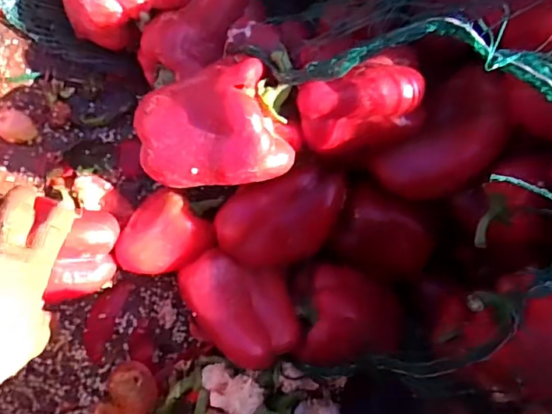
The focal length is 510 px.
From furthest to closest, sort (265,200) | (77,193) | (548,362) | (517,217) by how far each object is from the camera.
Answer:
(77,193) → (265,200) → (517,217) → (548,362)

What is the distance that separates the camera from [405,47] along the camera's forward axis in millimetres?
390

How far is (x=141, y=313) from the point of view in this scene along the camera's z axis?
1.714ft

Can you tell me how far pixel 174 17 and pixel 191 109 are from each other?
0.424 ft

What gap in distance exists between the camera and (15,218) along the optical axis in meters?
0.395

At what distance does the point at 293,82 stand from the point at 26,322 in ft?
0.840

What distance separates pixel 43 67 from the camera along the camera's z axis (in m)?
0.536

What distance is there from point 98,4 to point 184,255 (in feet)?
0.801

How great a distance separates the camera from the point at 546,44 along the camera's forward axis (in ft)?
0.912

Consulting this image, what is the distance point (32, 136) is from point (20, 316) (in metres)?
0.233

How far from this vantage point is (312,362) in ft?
1.516

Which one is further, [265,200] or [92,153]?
[92,153]

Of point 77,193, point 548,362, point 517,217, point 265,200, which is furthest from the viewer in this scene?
point 77,193

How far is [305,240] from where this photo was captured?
0.450 meters

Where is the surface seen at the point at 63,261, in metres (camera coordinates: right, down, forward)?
(-0.189, 0.049, 0.454)

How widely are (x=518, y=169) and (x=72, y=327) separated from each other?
43.3 cm

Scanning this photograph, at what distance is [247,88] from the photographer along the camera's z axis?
1.190ft

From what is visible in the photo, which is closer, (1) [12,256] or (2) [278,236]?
(1) [12,256]

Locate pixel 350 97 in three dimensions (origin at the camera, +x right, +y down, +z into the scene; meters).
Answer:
(0.053, -0.077, 0.360)

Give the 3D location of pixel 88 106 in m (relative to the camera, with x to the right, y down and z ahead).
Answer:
(-0.198, -0.106, 0.540)

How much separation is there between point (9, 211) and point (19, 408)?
22.6 centimetres

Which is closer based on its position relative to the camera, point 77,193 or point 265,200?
point 265,200

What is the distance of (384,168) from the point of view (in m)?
0.442
